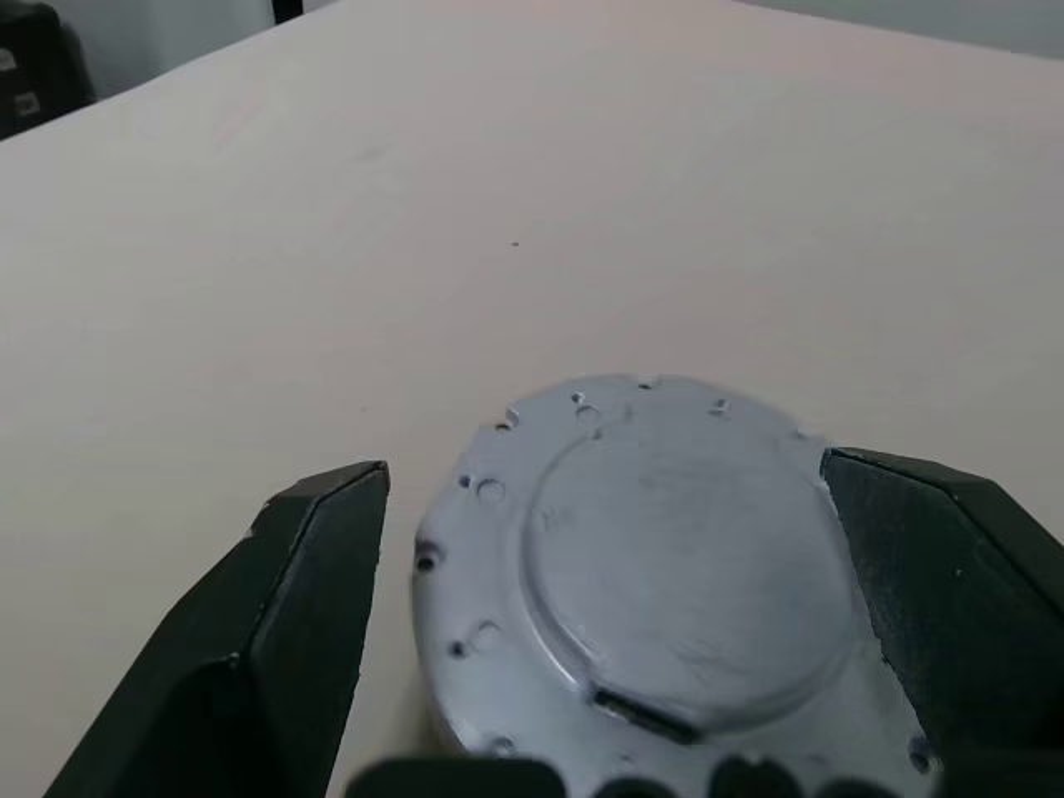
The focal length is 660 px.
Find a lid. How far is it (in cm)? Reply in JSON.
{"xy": [682, 574], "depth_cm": 9.5}
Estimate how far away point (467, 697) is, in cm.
8.2
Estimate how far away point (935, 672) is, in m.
0.075
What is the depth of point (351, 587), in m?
0.084
